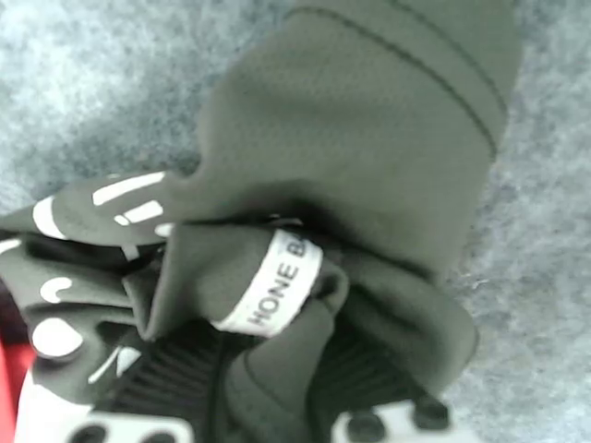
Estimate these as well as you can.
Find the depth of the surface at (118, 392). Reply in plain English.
The depth is 8.4cm.

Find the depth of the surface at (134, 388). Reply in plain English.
The depth is 8.5cm.

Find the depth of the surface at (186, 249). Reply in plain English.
The depth is 9.0cm.

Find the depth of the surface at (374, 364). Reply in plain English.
The depth is 9.3cm.

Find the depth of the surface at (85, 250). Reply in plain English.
The depth is 11.3cm.

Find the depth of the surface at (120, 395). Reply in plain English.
The depth is 8.3cm.

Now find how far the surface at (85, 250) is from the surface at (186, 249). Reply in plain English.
I'd say 4.0cm.

